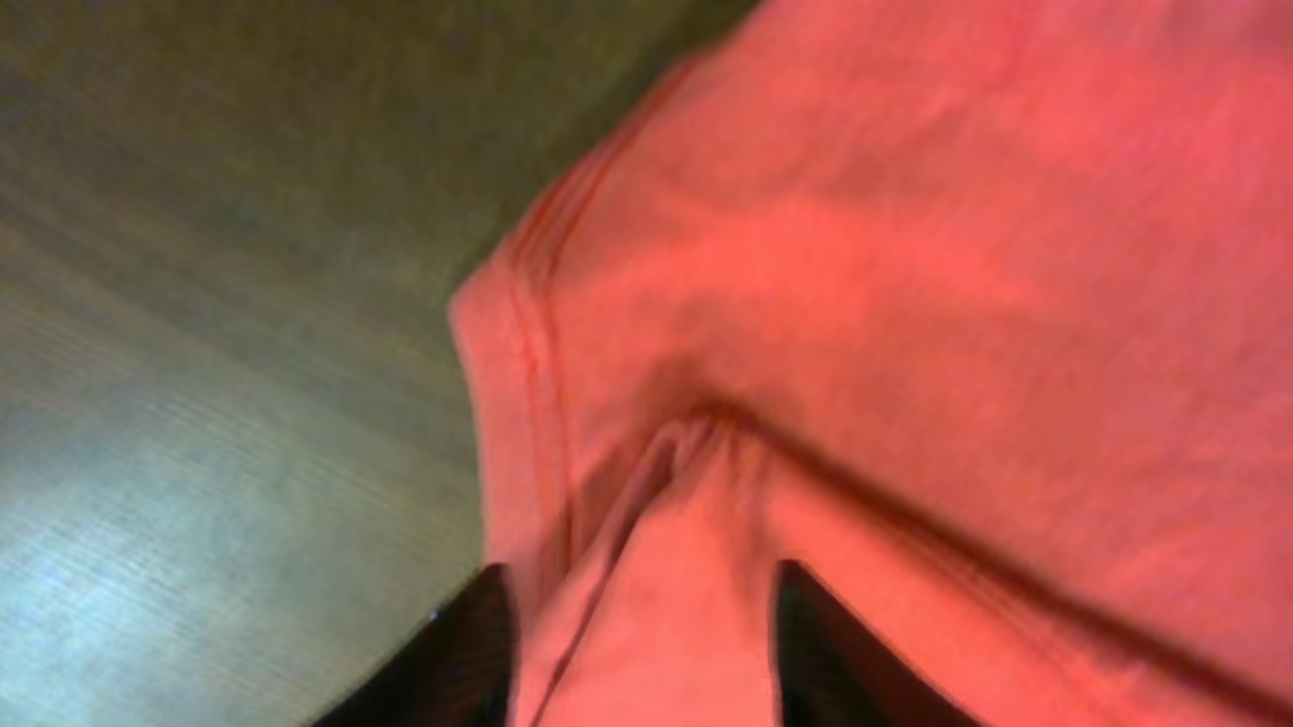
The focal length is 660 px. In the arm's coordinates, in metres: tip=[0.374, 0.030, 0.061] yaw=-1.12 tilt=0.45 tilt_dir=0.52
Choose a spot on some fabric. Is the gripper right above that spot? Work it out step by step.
Fabric: at (873, 326)
Where the gripper would land: (653, 502)
Error right in the image ≈ 0.054 m
Error up in the image ≈ 0.044 m
Image right, in the arm's axes = (cos(yaw), sin(yaw)) = (cos(-1.12), sin(-1.12)) = (0.436, -0.900)
Image up, in the arm's axes = (-sin(yaw), cos(yaw)) = (0.900, 0.436)
Move = error right × image right + error up × image up = 0.054 × (0.436, -0.900) + 0.044 × (0.900, 0.436) = (0.063, -0.029) m
New position = tip + move = (0.374, 0.030) + (0.063, -0.029) = (0.437, 0.001) m
Length of the move = √(0.063² + (-0.029)²) = 0.069 m
Lined up (within 0.02 m)? 0.069 ≥ 0.02, so no
